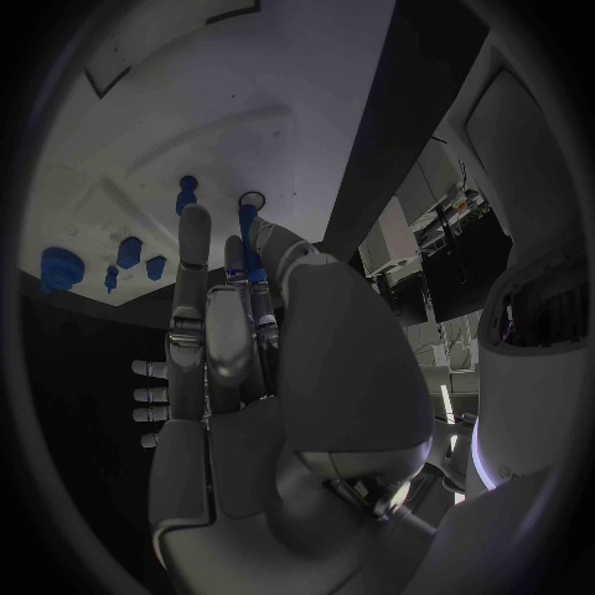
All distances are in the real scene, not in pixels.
<question>distance from the spot at pixel <161, 207> to the spot at pixel <254, 196>?</question>
<answer>approximately 0.074 meters</answer>
<question>distance from the spot at pixel <210, 130> to the spot at pixel <310, 218>?</question>
<answer>approximately 0.130 meters</answer>
<question>distance from the spot at pixel <415, 319> to the spot at pixel <371, 221>?</question>
<answer>approximately 1.441 meters</answer>
<question>How do the spot at pixel <210, 130> and the spot at pixel <161, 207> compare, which is closer to the camera?</question>
<answer>the spot at pixel <210, 130></answer>
<question>What depth would a depth sensor at the camera report for the spot at pixel <254, 196>?</question>
<answer>approximately 0.121 meters</answer>
<question>Which of the two, the spot at pixel <415, 319> or the spot at pixel <371, 221>, is further from the camera?</question>
<answer>the spot at pixel <415, 319></answer>
<question>what is distance of the spot at pixel <310, 218> to the camera</question>
<answer>approximately 0.179 meters</answer>
